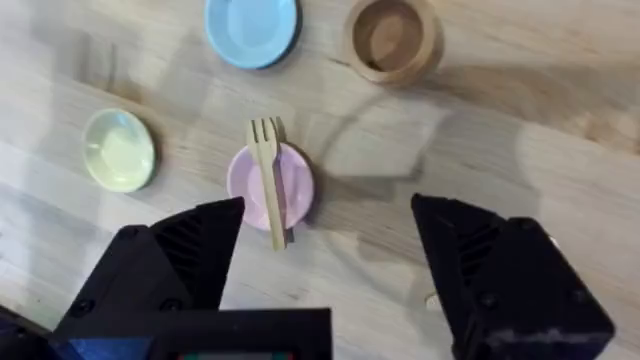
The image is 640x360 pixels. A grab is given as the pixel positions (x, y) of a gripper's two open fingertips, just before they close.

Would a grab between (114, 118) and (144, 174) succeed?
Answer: No

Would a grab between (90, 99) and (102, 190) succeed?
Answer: No

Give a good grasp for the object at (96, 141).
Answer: [[113, 103], [134, 195]]

